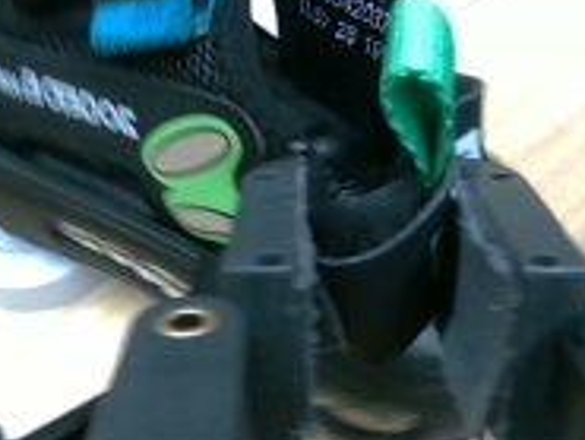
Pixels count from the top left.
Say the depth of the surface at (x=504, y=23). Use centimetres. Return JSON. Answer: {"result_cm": 23.7}
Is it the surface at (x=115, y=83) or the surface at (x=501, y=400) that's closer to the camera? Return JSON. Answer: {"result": "surface at (x=501, y=400)"}
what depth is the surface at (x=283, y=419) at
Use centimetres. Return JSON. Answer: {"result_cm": 8.4}
